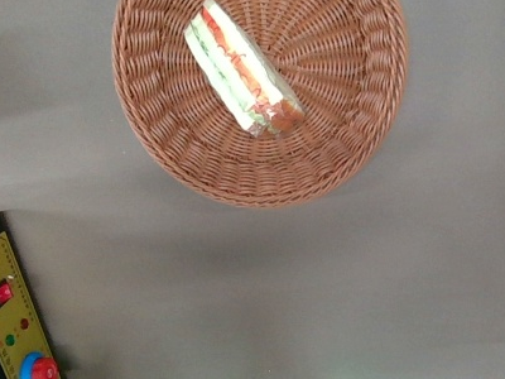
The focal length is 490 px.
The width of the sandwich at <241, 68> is 5 centimetres.
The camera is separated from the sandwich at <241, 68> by 44 centimetres.
